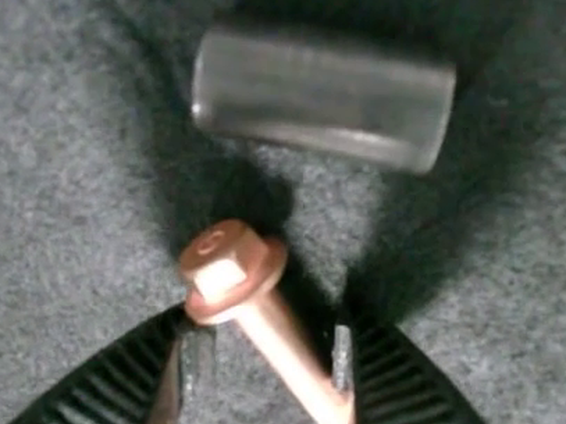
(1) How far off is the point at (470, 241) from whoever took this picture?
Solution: about 4.3 in
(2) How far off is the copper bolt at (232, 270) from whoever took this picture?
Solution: about 4.1 in
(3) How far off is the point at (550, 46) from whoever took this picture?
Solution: about 3.6 in
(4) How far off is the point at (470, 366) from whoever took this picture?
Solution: about 4.6 in
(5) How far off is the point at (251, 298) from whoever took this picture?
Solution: about 4.1 in
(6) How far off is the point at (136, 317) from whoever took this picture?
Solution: about 5.1 in
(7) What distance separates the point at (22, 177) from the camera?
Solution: about 4.5 in
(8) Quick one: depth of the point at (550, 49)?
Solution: about 3.6 in
